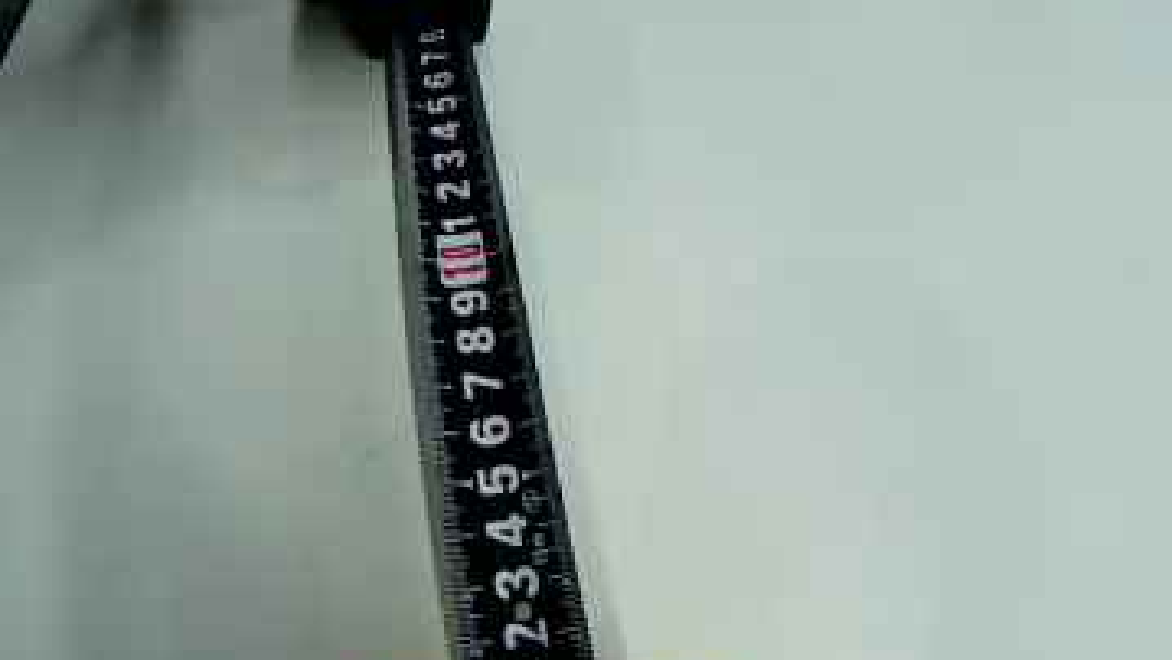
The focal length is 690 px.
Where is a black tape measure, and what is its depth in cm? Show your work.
Position in the image: (491, 485)
Edges: (418, 401), (537, 378)
Size in the image = √((537 - 418)² + (401 - 378)²) = 121 px
Physical size ≈ 2.4 cm
Depth = focal length · physical size / size in the image = 690 · 2.4 / 121 = 13.7 cm
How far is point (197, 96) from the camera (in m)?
0.194
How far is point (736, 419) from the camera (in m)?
0.146
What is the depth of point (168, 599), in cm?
13.4
